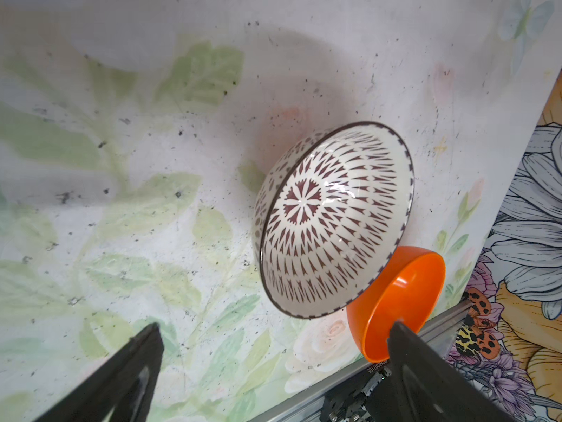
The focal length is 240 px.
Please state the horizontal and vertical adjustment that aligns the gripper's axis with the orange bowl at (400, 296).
Right 0.134 metres and down 0.106 metres.

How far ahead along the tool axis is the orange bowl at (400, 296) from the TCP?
0.119 metres.

